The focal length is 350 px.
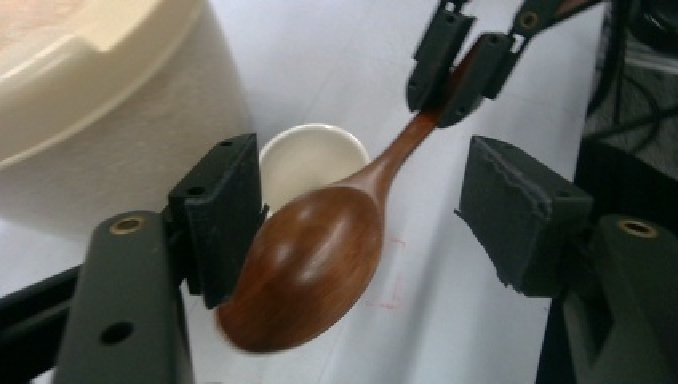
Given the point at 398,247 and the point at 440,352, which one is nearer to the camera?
the point at 440,352

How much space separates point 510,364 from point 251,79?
11.16 inches

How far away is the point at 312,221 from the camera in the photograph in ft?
0.361

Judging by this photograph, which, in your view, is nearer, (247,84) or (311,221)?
(311,221)

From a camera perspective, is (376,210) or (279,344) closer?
(279,344)

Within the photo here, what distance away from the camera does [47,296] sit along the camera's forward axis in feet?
0.219

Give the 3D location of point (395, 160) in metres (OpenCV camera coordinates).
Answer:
(0.023, -0.013, 0.140)

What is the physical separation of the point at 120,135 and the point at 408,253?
172 mm

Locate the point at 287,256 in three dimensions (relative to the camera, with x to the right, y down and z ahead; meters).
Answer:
(-0.015, 0.018, 0.097)

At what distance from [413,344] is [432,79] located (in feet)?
0.485

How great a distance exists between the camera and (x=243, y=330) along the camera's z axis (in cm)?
9.4

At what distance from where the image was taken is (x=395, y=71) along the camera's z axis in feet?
0.966

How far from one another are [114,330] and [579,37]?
1.241ft

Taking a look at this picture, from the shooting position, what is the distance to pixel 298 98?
290mm

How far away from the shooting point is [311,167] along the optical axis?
0.220 m

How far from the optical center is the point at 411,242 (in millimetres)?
229

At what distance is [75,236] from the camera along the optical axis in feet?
0.663

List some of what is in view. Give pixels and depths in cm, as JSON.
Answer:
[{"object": "brown wooden spoon", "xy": [312, 264], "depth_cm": 10.1}, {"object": "cream container", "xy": [120, 120], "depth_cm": 14.8}]
